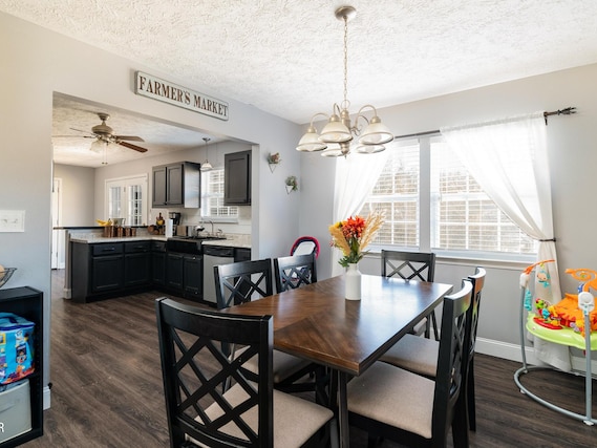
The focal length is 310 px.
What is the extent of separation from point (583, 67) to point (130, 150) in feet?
21.3

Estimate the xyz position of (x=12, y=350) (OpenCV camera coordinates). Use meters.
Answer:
(-1.62, 0.72, 1.72)

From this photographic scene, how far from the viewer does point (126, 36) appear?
7.21 ft

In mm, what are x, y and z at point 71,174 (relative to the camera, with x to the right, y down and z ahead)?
(-5673, -1233, 7627)

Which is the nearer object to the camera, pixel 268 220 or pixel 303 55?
pixel 303 55

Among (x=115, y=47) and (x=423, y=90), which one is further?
(x=423, y=90)

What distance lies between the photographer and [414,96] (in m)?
3.31

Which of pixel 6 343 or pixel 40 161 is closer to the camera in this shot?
pixel 6 343

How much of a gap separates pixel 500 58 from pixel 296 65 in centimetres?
166

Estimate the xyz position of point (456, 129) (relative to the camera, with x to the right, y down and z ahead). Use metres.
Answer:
(1.59, -0.95, 3.14)

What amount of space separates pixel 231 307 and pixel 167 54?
2066mm

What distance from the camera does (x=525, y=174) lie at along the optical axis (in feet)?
9.35

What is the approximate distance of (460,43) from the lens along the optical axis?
7.61 ft

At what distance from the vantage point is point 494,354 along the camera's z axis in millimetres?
3001

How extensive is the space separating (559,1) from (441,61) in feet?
2.63

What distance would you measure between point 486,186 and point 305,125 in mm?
2356

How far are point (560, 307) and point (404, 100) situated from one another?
7.89ft

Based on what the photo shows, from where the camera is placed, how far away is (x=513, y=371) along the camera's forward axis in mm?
2698

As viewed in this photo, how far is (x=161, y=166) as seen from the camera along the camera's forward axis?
5853 mm

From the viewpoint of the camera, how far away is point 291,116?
400 cm

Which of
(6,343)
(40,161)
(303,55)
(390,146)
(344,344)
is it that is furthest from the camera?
(390,146)

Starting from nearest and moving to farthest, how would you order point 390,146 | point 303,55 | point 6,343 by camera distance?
point 6,343, point 303,55, point 390,146

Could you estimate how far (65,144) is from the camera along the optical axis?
5.52m
